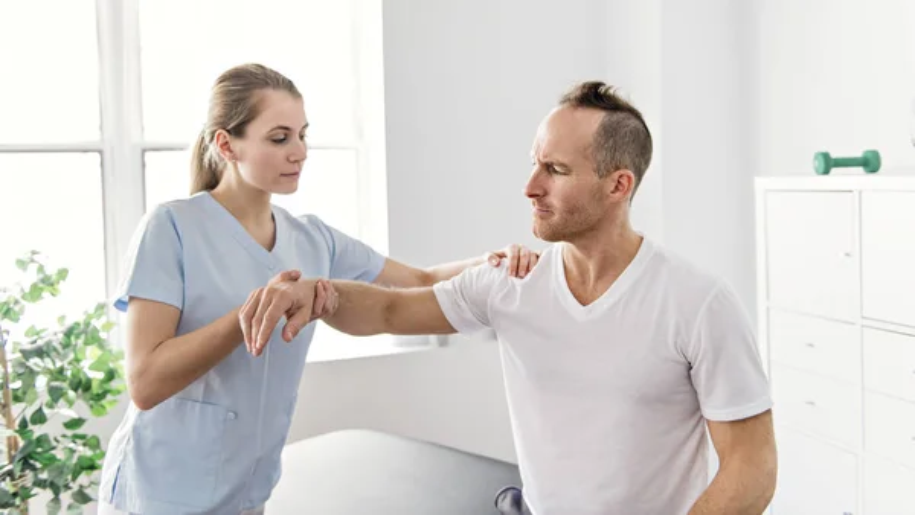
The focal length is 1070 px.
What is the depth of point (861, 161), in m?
2.87
